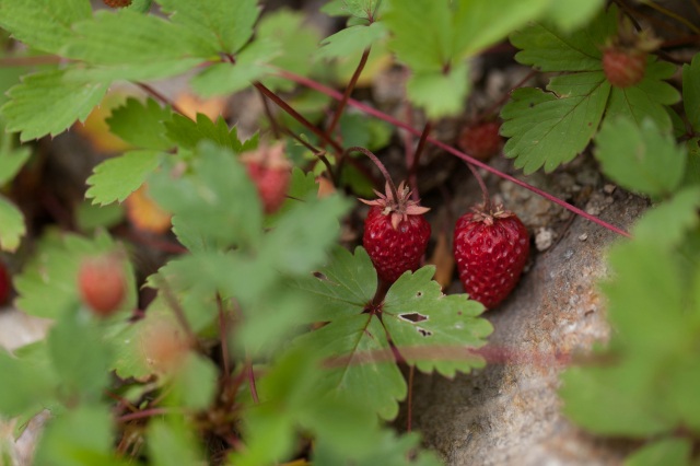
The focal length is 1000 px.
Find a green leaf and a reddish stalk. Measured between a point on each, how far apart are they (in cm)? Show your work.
Green leaf: at (61, 275), depth ~ 19.3 cm
Reddish stalk: at (450, 149), depth ~ 18.7 cm
Gap across the image ~ 7.8 cm
Depth gap = 19.3 - 18.7 = 0.6 cm
Straight-line distance = sqrt(gap across the image**2 + depth gap**2) = sqrt(7.8**2 + 0.6**2) = 7.8 cm
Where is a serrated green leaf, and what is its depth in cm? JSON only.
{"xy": [133, 41], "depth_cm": 15.9}
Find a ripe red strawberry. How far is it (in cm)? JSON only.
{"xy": [490, 253], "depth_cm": 17.2}
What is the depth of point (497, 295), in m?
0.177
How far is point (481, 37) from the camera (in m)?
0.144
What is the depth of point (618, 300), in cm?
13.2
